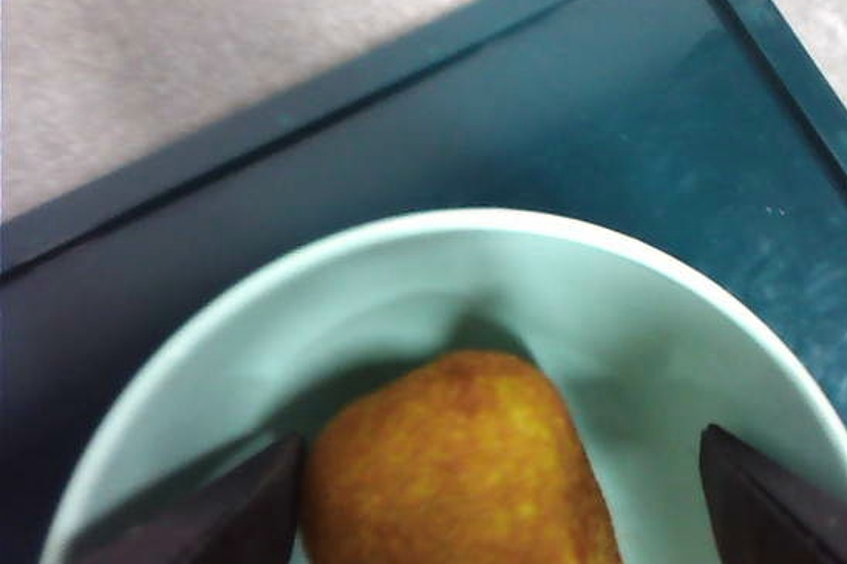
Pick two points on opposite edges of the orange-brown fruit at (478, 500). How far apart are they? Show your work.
Physical size ≈ 4.9 cm
Opposite edges: (303, 500), (603, 500)
Size in pixels = 603 − 303 = 300 px
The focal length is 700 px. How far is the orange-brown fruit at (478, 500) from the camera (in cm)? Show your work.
Depth = focal length × physical size / size in pixels = 700 × 4.9 / 300 = 11.4 cm
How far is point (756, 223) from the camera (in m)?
0.184
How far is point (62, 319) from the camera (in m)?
0.150
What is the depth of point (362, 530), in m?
0.106
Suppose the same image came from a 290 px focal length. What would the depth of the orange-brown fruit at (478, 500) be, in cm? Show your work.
Depth = focal length × physical size / size in pixels = 290 × 4.9 / 300 = 4.7 cm
